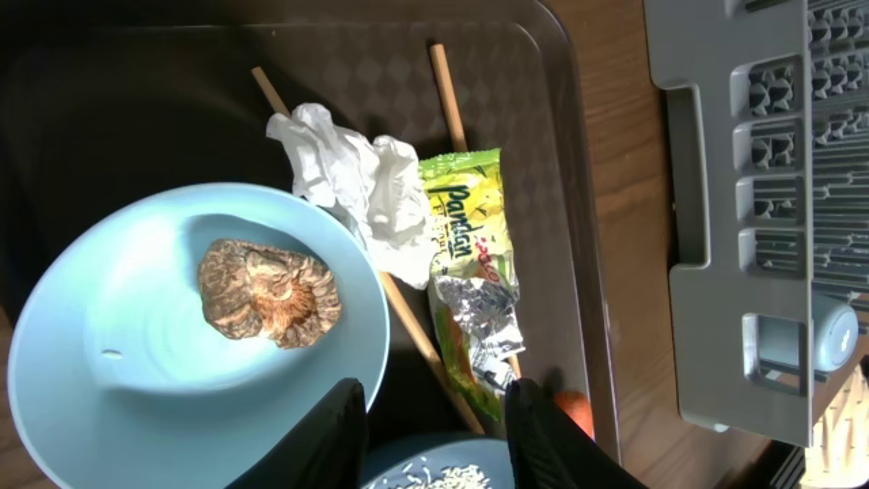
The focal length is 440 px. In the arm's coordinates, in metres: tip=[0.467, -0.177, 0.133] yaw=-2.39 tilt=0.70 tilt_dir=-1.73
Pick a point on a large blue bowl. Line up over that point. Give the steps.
Large blue bowl: pixel (155, 405)
Spot straight below the gripper: (284, 308)
Offset right in the picture ≈ -0.050 m
Offset up in the picture ≈ -0.038 m
Picture right, in the arm's axes = (cos(yaw), sin(yaw)) = (cos(-2.39), sin(-2.39)) = (-0.731, -0.683)
Picture up, in the arm's axes = (-sin(yaw), cos(yaw)) = (0.683, -0.731)
Move = offset right × picture right + offset up × picture up = -0.050 × (-0.731, -0.683) + (-0.038) × (0.683, -0.731) = (0.011, 0.062) m
Target = tip + move = (0.467, -0.177) + (0.011, 0.062) = (0.478, -0.115) m
Distance to move = √(0.011² + 0.062²) = 0.063 m
Lined up before moving (within 0.02 m)? 0.063 ≥ 0.02, so no
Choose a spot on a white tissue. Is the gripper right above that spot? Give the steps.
White tissue: pixel (357, 175)
Spot straight below the gripper: (284, 308)
Offset right in the picture ≈ 0.018 m
Offset up in the picture ≈ 0.056 m
Picture right, in the arm's axes = (cos(yaw), sin(yaw)) = (cos(-2.39), sin(-2.39)) = (-0.731, -0.683)
Picture up, in the arm's axes = (-sin(yaw), cos(yaw)) = (0.683, -0.731)
Move = offset right × picture right + offset up × picture up = 0.018 × (-0.731, -0.683) + 0.056 × (0.683, -0.731) = (0.025, -0.053) m
Target = tip + move = (0.467, -0.177) + (0.025, -0.053) = (0.492, -0.230) m
Distance to move = √(0.025² + (-0.053)²) = 0.059 m
Lined up (within 0.02 m)? 0.059 ≥ 0.02, so no
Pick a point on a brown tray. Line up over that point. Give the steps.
Brown tray: pixel (133, 107)
Spot straight below the gripper: (284, 308)
Offset right in the picture ≈ -0.054 m
Offset up in the picture ≈ 0.082 m
Picture right, in the arm's axes = (cos(yaw), sin(yaw)) = (cos(-2.39), sin(-2.39)) = (-0.731, -0.683)
Picture up, in the arm's axes = (-sin(yaw), cos(yaw)) = (0.683, -0.731)
Move = offset right × picture right + offset up × picture up = -0.054 × (-0.731, -0.683) + 0.082 × (0.683, -0.731) = (0.095, -0.023) m
Target = tip + move = (0.467, -0.177) + (0.095, -0.023) = (0.562, -0.200) m
Distance to move = √(0.095² + (-0.023)²) = 0.098 m
Lined up before moving (within 0.02 m)? 0.098 ≥ 0.02, so no
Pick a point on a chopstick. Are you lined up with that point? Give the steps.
Chopstick: pixel (439, 372)
Spot straight below the gripper: (284, 308)
Offset right in the picture ≈ 0.090 m
Offset up in the picture ≈ -0.049 m
Picture right, in the arm's axes = (cos(yaw), sin(yaw)) = (cos(-2.39), sin(-2.39)) = (-0.731, -0.683)
Picture up, in the arm's axes = (-sin(yaw), cos(yaw)) = (0.683, -0.731)
Move = offset right × picture right + offset up × picture up = 0.090 × (-0.731, -0.683) + (-0.049) × (0.683, -0.731) = (-0.099, -0.026) m
Target = tip + move = (0.467, -0.177) + (-0.099, -0.026) = (0.368, -0.203) m
Distance to move = √((-0.099)² + (-0.026)²) = 0.102 m
Lined up (within 0.02 m)? 0.102 ≥ 0.02, so no
